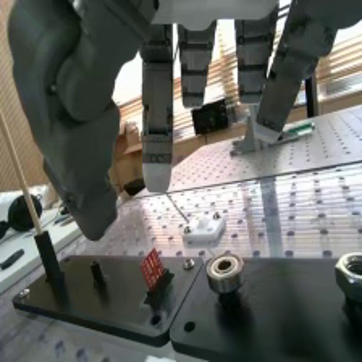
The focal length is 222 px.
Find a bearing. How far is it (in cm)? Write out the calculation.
Pixel: (225, 274)
Opposite edges: (207, 274), (239, 274)
Apparent size = 239 − 207 = 32 px
True size ≈ 2.0 cm
Distance from the camera = focal length × true size ÷ apparent size = 222 × 2.0 ÷ 32 = 13.9 cm
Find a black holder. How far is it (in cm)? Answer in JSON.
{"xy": [160, 290], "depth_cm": 16.7}
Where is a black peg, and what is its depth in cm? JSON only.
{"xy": [97, 272], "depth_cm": 20.4}
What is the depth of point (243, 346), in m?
0.113
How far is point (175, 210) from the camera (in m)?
0.332
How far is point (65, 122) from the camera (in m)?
0.070
